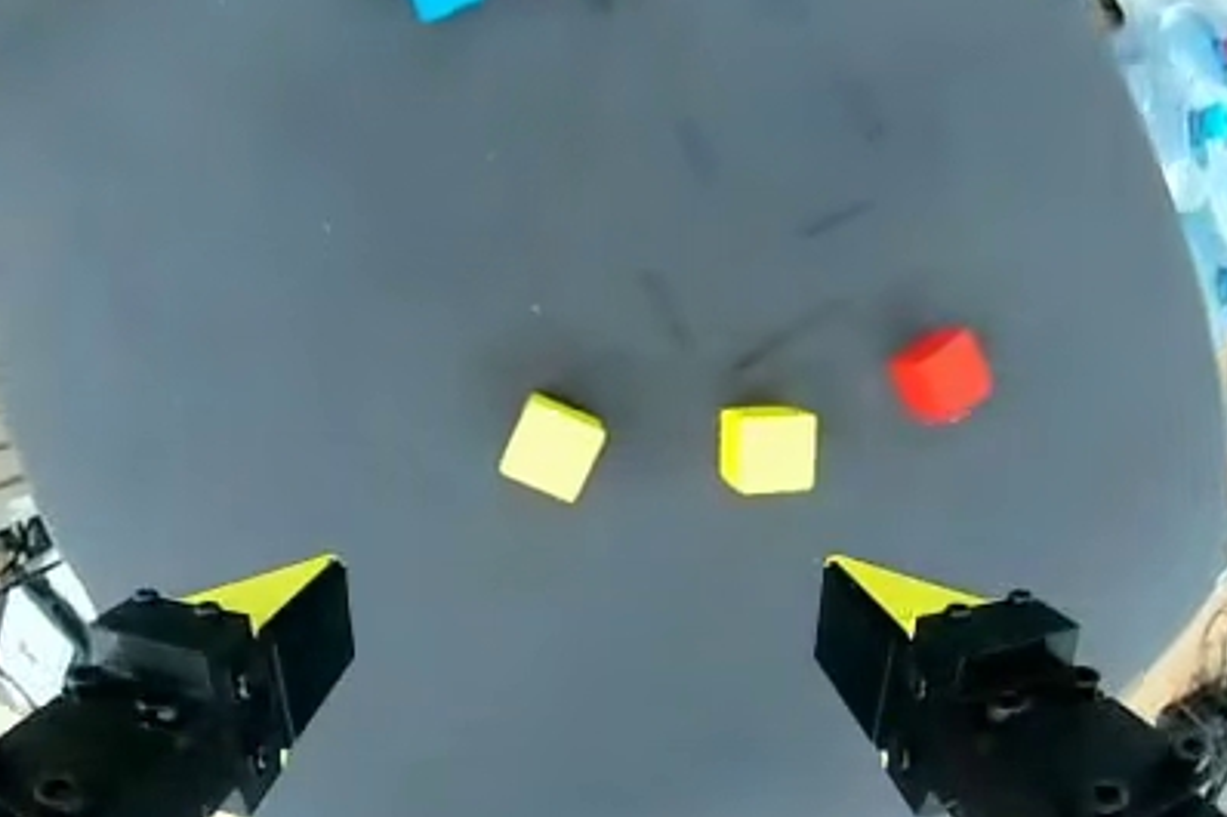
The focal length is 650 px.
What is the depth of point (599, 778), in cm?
27.3
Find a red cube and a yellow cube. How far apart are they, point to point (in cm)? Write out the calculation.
Red cube: at (941, 374), depth ≈ 24.9 cm
Yellow cube: at (559, 439), depth ≈ 23.4 cm
Offset in the image plane ≈ 15.9 cm
Depth offset = 24.9 − 23.4 = 1.5 cm
Straight-line distance = √(offset in the image plane² + depth offset²) = √(15.9² + 1.5²) = 16.0 cm
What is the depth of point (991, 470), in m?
0.286
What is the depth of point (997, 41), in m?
0.281
